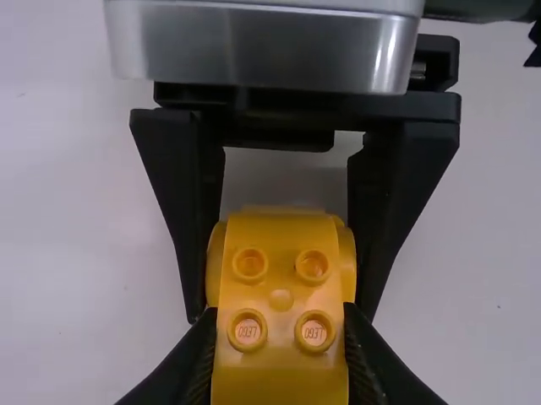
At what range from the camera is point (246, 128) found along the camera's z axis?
127 mm

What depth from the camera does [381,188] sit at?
0.109 meters

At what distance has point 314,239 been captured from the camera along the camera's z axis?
0.095 metres

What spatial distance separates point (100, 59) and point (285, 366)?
234 millimetres

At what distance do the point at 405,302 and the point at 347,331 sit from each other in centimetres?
7.5

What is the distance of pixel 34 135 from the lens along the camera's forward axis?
19.1 cm

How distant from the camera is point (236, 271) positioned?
0.088m

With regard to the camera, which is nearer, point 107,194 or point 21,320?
point 21,320

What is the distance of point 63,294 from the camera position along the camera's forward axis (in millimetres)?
145

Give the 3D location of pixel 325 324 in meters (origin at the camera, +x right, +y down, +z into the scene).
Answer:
(0.012, 0.030, 0.082)

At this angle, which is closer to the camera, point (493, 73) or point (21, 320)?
point (21, 320)

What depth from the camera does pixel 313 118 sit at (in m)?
0.094

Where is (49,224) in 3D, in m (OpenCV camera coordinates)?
(-0.113, 0.010, 0.162)

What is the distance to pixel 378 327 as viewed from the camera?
13.6cm

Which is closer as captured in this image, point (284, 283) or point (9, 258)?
point (284, 283)

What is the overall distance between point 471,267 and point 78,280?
17.8cm

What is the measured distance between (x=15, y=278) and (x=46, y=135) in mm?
86

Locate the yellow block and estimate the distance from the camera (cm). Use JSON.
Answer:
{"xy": [282, 301], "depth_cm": 8.6}
